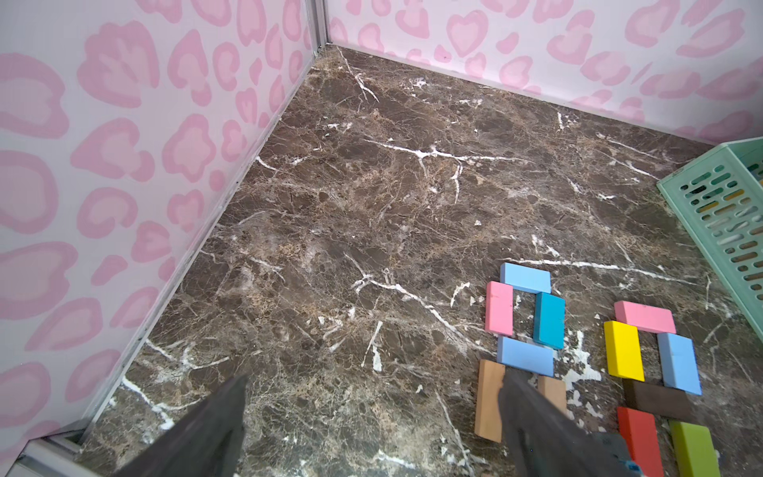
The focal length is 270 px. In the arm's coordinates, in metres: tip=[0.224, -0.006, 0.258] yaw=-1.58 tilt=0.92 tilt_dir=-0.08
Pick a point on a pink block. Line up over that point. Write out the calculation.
Pink block: at (650, 318)
Spot straight below the gripper: (355, 379)
Offset right in the picture ≈ 0.374 m
Offset up in the picture ≈ 0.063 m
Picture right, in the arm's axes = (cos(yaw), sin(yaw)) = (cos(-1.58), sin(-1.58)) = (-0.009, -1.000)
Picture up, in the arm's axes = (-sin(yaw), cos(yaw)) = (1.000, -0.009)
Move = offset right × picture right + offset up × picture up = 0.374 × (-0.009, -1.000) + 0.063 × (1.000, -0.009) = (0.060, -0.375) m
Goal = tip + move = (0.224, -0.006) + (0.060, -0.375) = (0.284, -0.381) m
Distance to move = √(0.060² + (-0.375)²) = 0.380 m
Lined up to begin with (within 0.02 m)? 0.380 ≥ 0.02, so no
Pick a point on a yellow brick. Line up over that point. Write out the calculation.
Yellow brick: at (621, 335)
Spot straight below the gripper: (355, 379)
Offset right in the picture ≈ 0.330 m
Offset up in the picture ≈ 0.045 m
Picture right, in the arm's axes = (cos(yaw), sin(yaw)) = (cos(-1.58), sin(-1.58)) = (-0.009, -1.000)
Picture up, in the arm's axes = (-sin(yaw), cos(yaw)) = (1.000, -0.009)
Move = offset right × picture right + offset up × picture up = 0.330 × (-0.009, -1.000) + 0.045 × (1.000, -0.009) = (0.042, -0.330) m
Goal = tip + move = (0.224, -0.006) + (0.042, -0.330) = (0.266, -0.336) m
Distance to move = √(0.042² + (-0.330)²) = 0.333 m
Lined up to begin with (within 0.02 m)? 0.333 ≥ 0.02, so no
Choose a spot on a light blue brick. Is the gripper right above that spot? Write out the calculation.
Light blue brick: at (676, 346)
Spot straight below the gripper: (355, 379)
Offset right in the picture ≈ 0.393 m
Offset up in the picture ≈ 0.032 m
Picture right, in the arm's axes = (cos(yaw), sin(yaw)) = (cos(-1.58), sin(-1.58)) = (-0.009, -1.000)
Picture up, in the arm's axes = (-sin(yaw), cos(yaw)) = (1.000, -0.009)
Move = offset right × picture right + offset up × picture up = 0.393 × (-0.009, -1.000) + 0.032 × (1.000, -0.009) = (0.028, -0.393) m
Goal = tip + move = (0.224, -0.006) + (0.028, -0.393) = (0.252, -0.399) m
Distance to move = √(0.028² + (-0.393)²) = 0.394 m
Lined up (within 0.02 m)? 0.394 ≥ 0.02, so no
